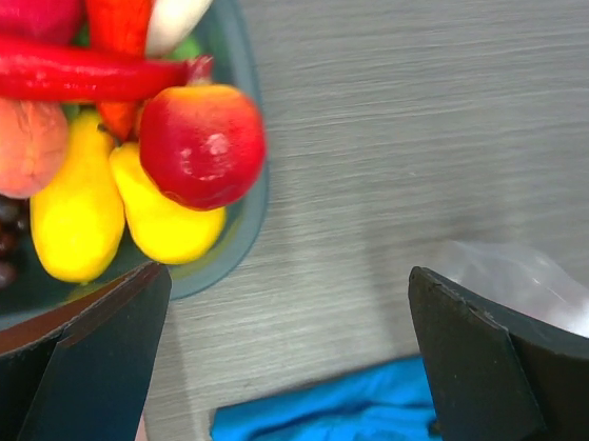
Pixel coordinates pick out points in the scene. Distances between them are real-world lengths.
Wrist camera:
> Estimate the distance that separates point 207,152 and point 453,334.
Approx. 155 mm
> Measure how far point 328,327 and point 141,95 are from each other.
Approx. 239 mm
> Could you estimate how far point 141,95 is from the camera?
Approx. 234 mm
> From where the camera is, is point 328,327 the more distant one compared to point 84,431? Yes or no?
Yes
